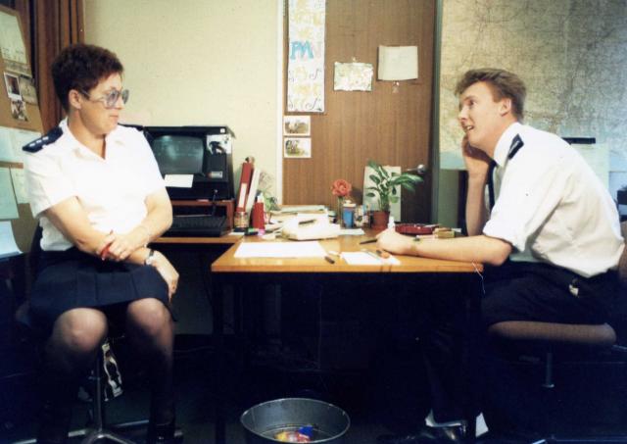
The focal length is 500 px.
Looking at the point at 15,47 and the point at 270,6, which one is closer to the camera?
the point at 15,47

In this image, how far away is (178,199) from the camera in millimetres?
2438

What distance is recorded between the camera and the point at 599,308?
1.54 metres

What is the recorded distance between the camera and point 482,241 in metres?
1.52

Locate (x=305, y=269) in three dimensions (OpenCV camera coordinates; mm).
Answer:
(-24, 137, 1472)

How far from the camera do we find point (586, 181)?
1.60m

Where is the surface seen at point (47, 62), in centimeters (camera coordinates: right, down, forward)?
(-132, -79, 250)

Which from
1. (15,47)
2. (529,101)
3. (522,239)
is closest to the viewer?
(522,239)

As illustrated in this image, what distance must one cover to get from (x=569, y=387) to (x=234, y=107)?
226cm

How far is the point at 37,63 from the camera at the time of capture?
2463 mm

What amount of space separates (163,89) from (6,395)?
1729 millimetres

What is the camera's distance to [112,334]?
1.66 metres

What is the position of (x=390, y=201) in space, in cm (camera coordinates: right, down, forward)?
(41, -11, 270)

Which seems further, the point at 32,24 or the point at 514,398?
the point at 32,24

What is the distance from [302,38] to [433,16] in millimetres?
743

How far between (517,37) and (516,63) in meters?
0.13

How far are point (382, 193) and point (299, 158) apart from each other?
596 millimetres

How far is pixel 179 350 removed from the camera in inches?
113

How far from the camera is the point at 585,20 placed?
2664mm

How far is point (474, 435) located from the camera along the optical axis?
5.37ft

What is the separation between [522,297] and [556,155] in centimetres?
46

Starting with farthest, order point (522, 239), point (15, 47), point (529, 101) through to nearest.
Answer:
point (529, 101), point (15, 47), point (522, 239)

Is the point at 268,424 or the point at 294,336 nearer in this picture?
the point at 268,424
